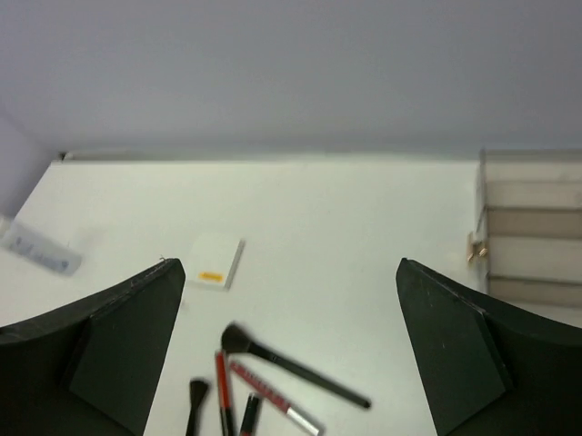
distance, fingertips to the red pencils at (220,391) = 330 mm
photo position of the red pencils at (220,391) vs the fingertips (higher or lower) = lower
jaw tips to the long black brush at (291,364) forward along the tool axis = 57 mm
